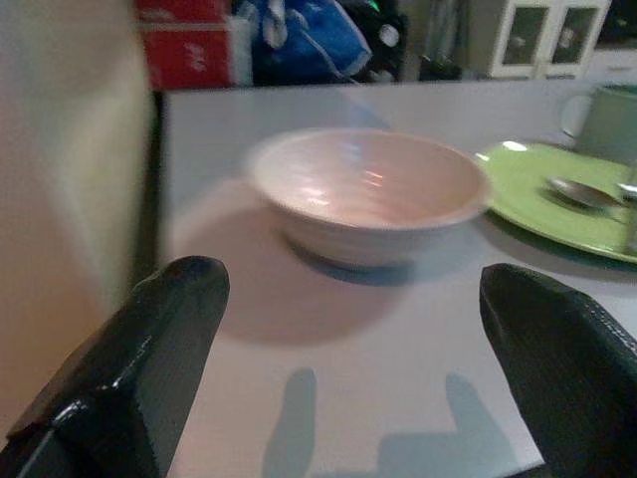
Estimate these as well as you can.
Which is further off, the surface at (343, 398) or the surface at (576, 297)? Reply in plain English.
Given the surface at (343, 398) and the surface at (576, 297), the farther one from the lens is the surface at (343, 398).
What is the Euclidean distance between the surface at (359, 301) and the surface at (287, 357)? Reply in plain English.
Going straight from the surface at (359, 301) to the surface at (287, 357) covers 2.6 inches.
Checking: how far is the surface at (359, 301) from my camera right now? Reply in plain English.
The depth of the surface at (359, 301) is 10.7 inches.
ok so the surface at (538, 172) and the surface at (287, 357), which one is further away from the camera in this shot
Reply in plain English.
When the surface at (538, 172) and the surface at (287, 357) are compared by camera distance, the farther is the surface at (538, 172).
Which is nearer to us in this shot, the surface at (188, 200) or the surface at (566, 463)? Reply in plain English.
Of the surface at (566, 463) and the surface at (188, 200), the one nearer the lens is the surface at (566, 463).
